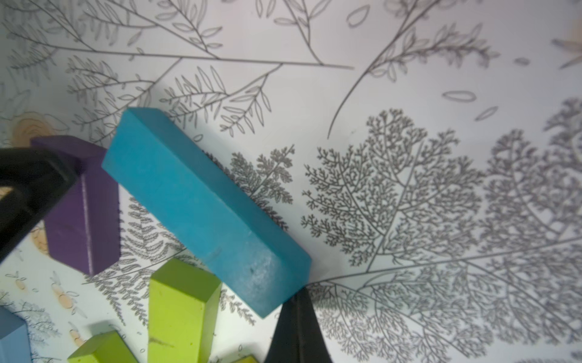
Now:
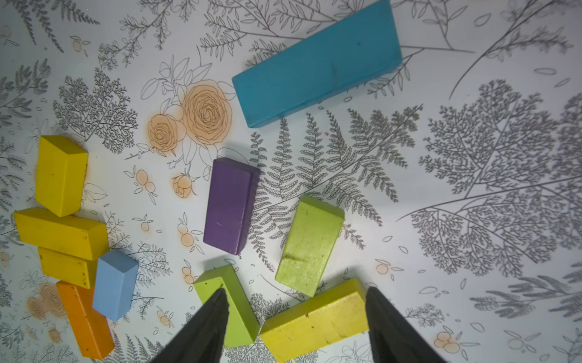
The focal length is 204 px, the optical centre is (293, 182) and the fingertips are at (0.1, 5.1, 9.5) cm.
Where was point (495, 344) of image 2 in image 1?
out of view
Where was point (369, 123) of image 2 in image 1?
[230, 171]
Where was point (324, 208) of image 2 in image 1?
[182, 287]
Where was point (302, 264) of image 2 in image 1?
[171, 351]
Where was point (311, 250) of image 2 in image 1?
[177, 336]
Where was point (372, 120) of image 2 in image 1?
[233, 166]
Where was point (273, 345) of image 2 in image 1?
out of view
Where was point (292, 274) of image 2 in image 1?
[165, 360]
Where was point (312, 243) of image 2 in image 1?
[175, 327]
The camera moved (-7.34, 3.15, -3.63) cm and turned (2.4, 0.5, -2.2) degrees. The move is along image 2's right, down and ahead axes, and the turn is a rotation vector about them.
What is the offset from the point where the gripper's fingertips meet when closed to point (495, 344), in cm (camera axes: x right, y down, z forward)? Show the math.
Same point in image 1: out of view, so can't triangulate
Estimated depth ≈ 13.6 cm
Right of the camera ≈ 13.5 cm
Down from the camera ≈ 10.1 cm
Offset = (right, down, depth) - fingertips = (13.5, 10.1, 13.6) - (0.1, 5.1, 9.5) = (13.4, 5.0, 4.1) cm
Between the fingers? no
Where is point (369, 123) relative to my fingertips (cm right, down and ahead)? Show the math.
Same point in image 1: (230, 171)
Lens distortion: small
With the camera's turn undone = (230, 171) rotated by (-2.4, -0.5, 2.2) degrees = (228, 177)
Parallax in x = 228 - 369 = -141 px
Pixels from centre = 228 - 293 = -65 px
Depth = (focal length · move right - pixels from centre · move ahead) / parallax = (204 · (-7.34) - (-65) · (-3.63)) / (-141) = (-1497.36 - 235.95) / (-141) = -1733.31 / (-141) = 12.3 cm
Right of the camera ≈ 4.5 cm
Down from the camera ≈ -3.3 cm
Offset = (right, down, depth) - fingertips = (4.5, -3.3, 12.3) - (0.1, 5.1, 9.5) = (4.4, -8.4, 2.8) cm
Between the fingers? no
